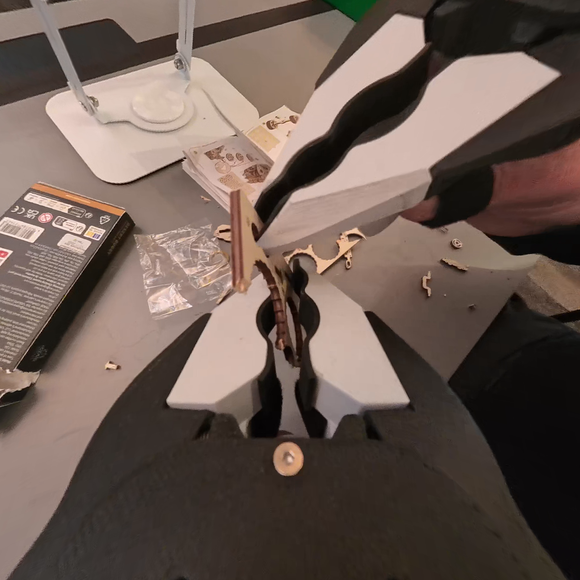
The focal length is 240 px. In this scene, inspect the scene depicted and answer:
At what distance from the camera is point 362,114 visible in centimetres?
9.5

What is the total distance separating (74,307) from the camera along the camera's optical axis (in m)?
0.215

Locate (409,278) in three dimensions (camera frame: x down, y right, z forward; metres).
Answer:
(-0.014, 0.141, 0.286)

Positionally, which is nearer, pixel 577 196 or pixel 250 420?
pixel 577 196

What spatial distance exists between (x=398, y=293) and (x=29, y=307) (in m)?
0.343

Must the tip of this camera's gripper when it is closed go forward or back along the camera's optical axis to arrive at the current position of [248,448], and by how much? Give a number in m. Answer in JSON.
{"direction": "back", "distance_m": 0.101}

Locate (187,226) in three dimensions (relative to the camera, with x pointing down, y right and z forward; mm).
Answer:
(-69, -111, 262)

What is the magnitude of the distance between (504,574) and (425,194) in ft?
0.280

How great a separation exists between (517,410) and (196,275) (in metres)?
0.318

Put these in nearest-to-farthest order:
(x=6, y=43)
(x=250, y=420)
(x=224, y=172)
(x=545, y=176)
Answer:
(x=545, y=176) < (x=250, y=420) < (x=224, y=172) < (x=6, y=43)

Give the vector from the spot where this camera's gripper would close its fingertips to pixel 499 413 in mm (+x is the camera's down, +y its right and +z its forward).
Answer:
(127, 189, 68)

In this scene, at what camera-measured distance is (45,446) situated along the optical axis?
0.186 meters

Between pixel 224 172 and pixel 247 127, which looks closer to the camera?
pixel 224 172

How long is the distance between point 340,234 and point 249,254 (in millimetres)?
231

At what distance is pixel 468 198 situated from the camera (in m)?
0.093

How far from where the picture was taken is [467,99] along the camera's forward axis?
0.240 ft

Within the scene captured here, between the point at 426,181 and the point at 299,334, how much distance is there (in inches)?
2.99

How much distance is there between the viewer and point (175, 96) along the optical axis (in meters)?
0.323

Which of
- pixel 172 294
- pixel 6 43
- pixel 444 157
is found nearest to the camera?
pixel 444 157

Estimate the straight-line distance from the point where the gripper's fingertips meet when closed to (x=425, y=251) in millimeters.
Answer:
229

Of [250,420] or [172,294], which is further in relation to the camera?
[172,294]

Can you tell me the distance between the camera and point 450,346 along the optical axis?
26.2 centimetres

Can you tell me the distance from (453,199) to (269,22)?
57.1cm

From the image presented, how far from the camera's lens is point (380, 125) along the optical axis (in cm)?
10.3

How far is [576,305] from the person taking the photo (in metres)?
1.168

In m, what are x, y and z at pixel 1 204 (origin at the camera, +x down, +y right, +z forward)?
(-0.087, -0.295, 0.250)

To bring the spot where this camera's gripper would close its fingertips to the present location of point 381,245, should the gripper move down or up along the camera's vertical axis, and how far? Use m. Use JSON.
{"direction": "up", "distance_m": 0.038}
